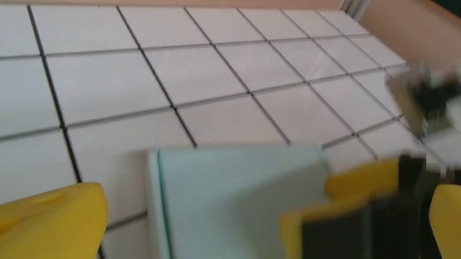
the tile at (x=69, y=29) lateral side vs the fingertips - Left.
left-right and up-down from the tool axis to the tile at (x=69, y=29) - 8.9 in left and 1.6 in down.
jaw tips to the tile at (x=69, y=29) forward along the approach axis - 11.5 in.
